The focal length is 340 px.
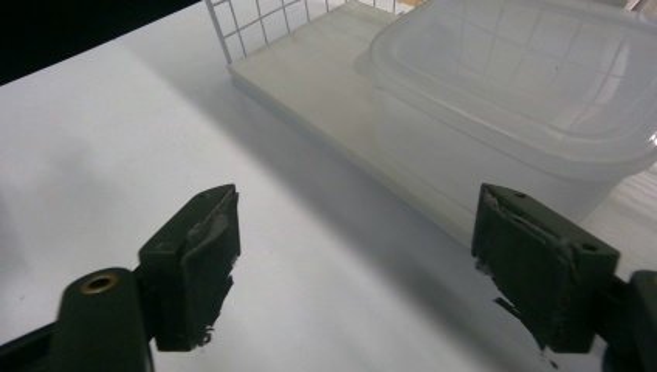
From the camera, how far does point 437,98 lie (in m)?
0.14

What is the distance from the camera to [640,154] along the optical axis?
11.2cm

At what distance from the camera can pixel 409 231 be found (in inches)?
7.56

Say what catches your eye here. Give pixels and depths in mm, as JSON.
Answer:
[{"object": "tub", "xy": [535, 99], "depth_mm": 223}]

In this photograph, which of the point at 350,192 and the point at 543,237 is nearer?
the point at 543,237

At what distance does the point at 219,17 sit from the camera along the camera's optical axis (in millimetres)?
374

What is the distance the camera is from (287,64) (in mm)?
280

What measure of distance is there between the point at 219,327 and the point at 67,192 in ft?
0.52

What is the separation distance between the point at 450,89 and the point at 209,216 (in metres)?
0.11

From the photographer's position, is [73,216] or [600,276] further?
[73,216]

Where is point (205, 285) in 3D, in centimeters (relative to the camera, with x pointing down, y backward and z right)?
(2.3, -7.5, -2.7)

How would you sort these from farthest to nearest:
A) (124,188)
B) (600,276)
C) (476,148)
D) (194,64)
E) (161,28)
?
(161,28)
(194,64)
(124,188)
(476,148)
(600,276)

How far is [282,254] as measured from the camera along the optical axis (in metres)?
0.19

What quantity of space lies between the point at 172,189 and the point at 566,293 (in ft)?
0.73

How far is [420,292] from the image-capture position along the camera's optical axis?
0.561 feet

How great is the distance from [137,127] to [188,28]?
15.6 cm

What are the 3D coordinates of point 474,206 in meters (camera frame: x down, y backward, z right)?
(0.011, -0.169, 0.074)

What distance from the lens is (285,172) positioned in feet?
0.75
